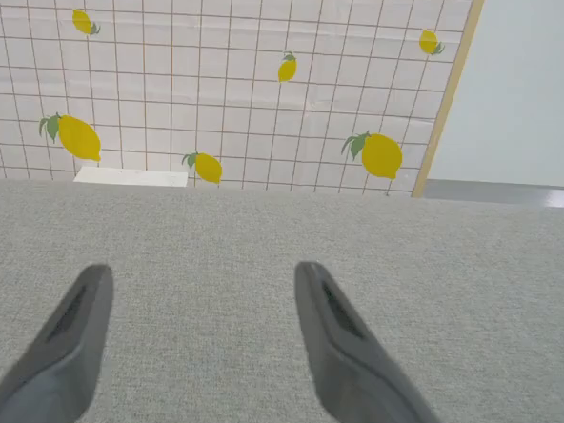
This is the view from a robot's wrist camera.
how far apart the surface at 555,132 and the surface at 196,39
(a) 34.1in (b) 23.8in (c) 48.7in
(a) 34.1in
Which one's nearer, the surface at 555,132 or the surface at 305,82?
(a) the surface at 555,132 (b) the surface at 305,82
(b) the surface at 305,82
Ranking the surface at 196,39 and the surface at 401,165 by distance from the camera, which comes out farther?
(a) the surface at 196,39 (b) the surface at 401,165
(b) the surface at 401,165
Can you tell how far the surface at 393,138 is from the camera?
(a) 3.6in (b) 37.7in (c) 17.2in (d) 7.8in
(b) 37.7in
how far away is the surface at 113,130 from the camera in this shot
(a) 324.6in (b) 34.4in (c) 153.6in (d) 72.7in
(b) 34.4in
i need the depth for the surface at 17,316
(a) 15.0in (b) 9.4in
(b) 9.4in
